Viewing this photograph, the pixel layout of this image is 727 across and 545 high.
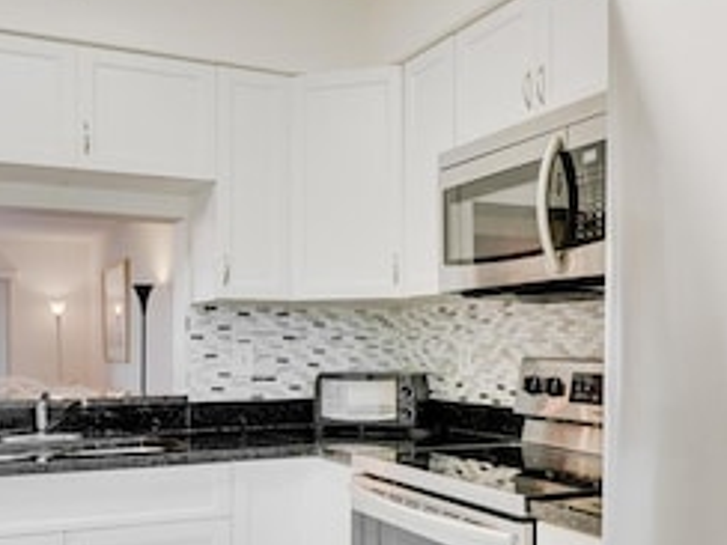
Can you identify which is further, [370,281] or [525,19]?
[370,281]

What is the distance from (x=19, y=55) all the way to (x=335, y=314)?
1.41 metres

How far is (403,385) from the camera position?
322 cm

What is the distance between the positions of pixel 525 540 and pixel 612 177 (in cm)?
75

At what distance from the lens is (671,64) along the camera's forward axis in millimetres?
1318

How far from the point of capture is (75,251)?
3167 mm

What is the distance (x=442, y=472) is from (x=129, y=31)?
69.8 inches

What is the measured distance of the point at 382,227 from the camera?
3.01m

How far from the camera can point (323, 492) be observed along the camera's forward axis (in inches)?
108

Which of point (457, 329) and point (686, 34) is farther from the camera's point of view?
point (457, 329)

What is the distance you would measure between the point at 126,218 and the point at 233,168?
0.46 m

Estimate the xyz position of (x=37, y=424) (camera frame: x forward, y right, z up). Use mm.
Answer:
(2997, -1084, -511)

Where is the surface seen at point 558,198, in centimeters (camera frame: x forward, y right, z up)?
(196, 42, 16)

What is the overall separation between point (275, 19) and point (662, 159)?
2110 mm

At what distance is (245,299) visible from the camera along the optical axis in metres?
3.10

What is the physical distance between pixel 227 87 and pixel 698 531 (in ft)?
7.60

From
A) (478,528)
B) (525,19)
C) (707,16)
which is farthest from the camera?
(525,19)

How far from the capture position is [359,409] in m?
3.18

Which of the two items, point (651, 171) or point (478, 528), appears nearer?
point (651, 171)

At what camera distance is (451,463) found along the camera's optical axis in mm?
2241

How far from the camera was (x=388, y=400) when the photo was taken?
126 inches

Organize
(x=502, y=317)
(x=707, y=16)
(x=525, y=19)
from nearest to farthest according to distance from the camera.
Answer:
1. (x=707, y=16)
2. (x=525, y=19)
3. (x=502, y=317)

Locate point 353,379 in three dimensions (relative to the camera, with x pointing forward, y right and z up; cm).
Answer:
(320, -4, -39)
